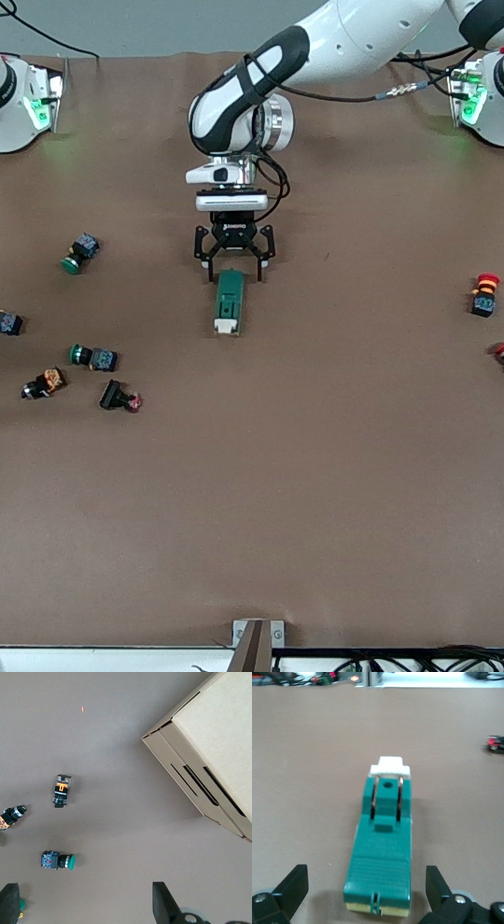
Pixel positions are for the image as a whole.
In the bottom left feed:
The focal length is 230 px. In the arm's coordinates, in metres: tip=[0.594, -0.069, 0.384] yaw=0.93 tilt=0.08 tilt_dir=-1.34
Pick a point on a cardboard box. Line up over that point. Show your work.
Cardboard box: at (228, 750)
Where the gripper would land: (103, 799)
Offset right in the picture ≈ 0.162 m
Offset up in the picture ≈ 0.101 m
Picture right, in the arm's axes = (cos(yaw), sin(yaw)) = (cos(0.93), sin(0.93)) = (0.598, 0.802)
Picture up, in the arm's axes = (-sin(yaw), cos(yaw)) = (-0.802, 0.598)
Move = offset right * picture right + offset up * picture up = 0.162 * (0.598, 0.802) + 0.101 * (-0.802, 0.598) = (0.016, 0.190) m
Target = tip + move = (0.594, -0.069) + (0.016, 0.190) = (0.610, 0.121) m
Distance to move = sqrt(0.016^2 + 0.190^2) = 0.191 m
Lined up before the move (within 0.02 m)? 0.191 >= 0.02, so no
